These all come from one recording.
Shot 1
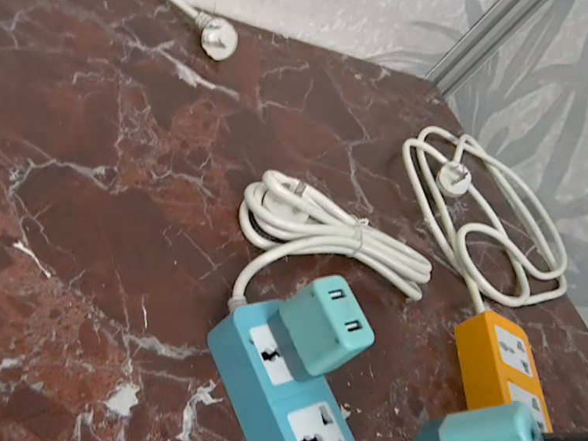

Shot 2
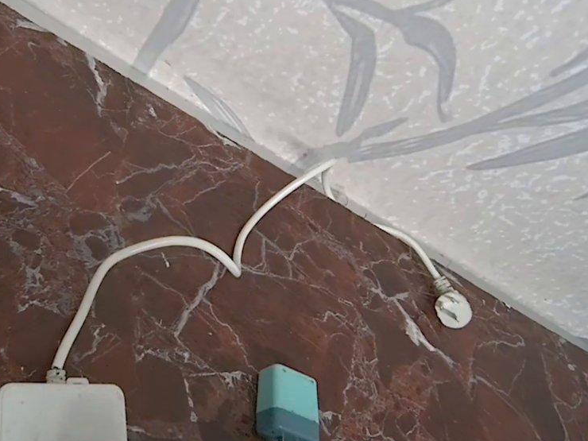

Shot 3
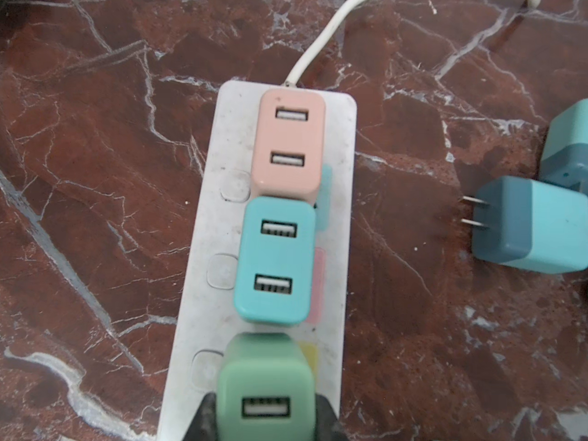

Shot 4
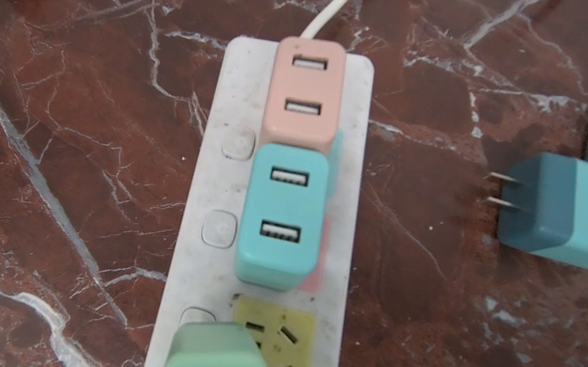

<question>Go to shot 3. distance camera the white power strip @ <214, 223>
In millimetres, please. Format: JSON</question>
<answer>{"estimate_mm": 151}</answer>
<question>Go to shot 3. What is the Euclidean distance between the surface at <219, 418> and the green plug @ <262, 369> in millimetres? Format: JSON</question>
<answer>{"estimate_mm": 15}</answer>
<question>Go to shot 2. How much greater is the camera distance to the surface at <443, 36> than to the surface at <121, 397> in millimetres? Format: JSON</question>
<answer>{"estimate_mm": 192}</answer>
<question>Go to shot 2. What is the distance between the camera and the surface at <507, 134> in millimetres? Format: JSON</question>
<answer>{"estimate_mm": 596}</answer>
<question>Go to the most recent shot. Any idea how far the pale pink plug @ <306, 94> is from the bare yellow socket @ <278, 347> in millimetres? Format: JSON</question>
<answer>{"estimate_mm": 94}</answer>
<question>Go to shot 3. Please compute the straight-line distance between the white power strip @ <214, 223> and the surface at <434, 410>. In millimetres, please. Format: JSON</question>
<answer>{"estimate_mm": 147}</answer>
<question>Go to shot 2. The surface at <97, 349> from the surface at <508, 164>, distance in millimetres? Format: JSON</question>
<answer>{"estimate_mm": 457}</answer>
